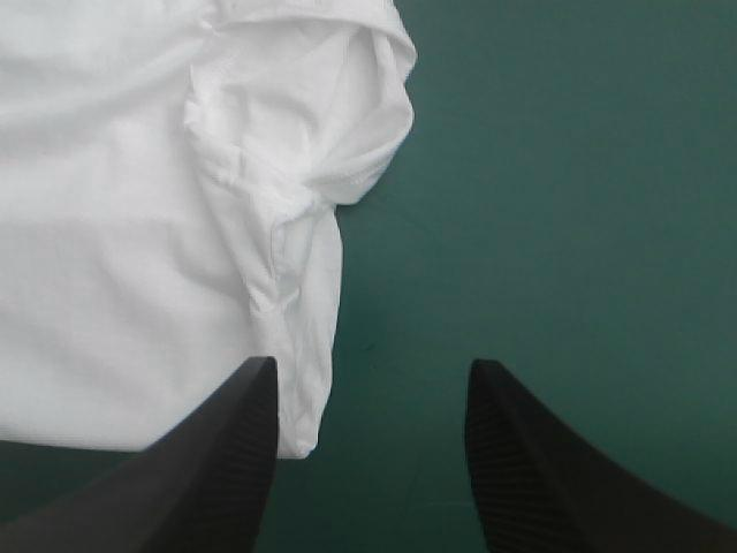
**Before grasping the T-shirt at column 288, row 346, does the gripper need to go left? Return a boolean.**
True

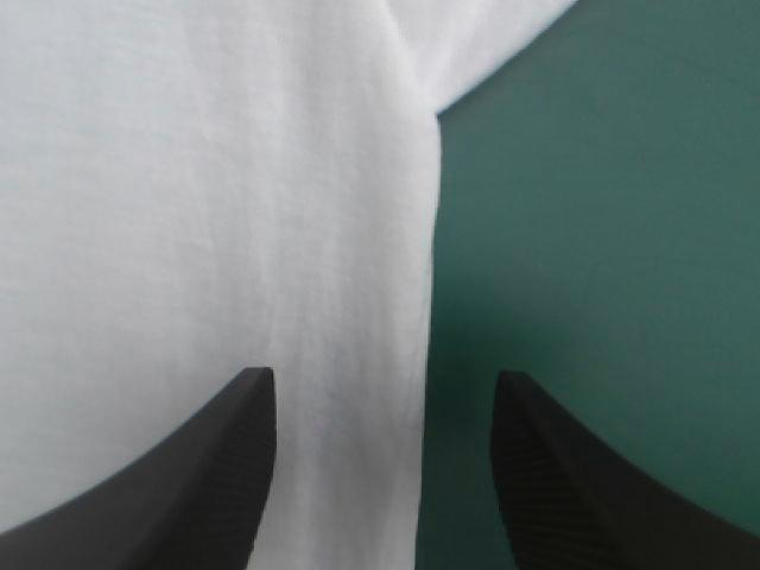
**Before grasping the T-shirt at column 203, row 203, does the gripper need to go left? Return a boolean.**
True

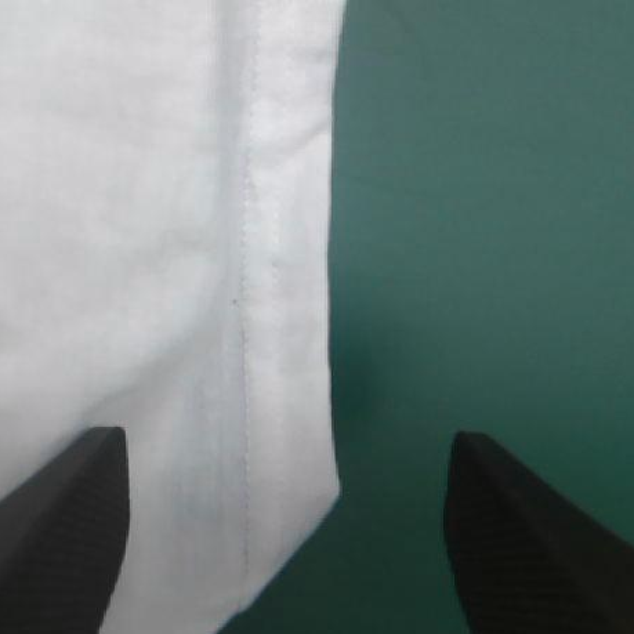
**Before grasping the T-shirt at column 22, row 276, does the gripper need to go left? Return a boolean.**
True

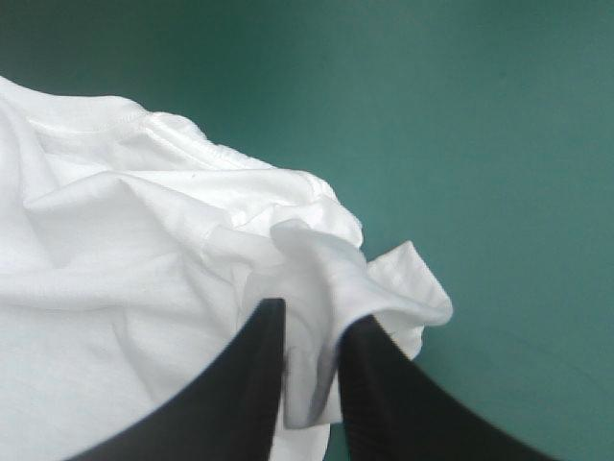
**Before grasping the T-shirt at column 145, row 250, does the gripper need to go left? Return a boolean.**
True

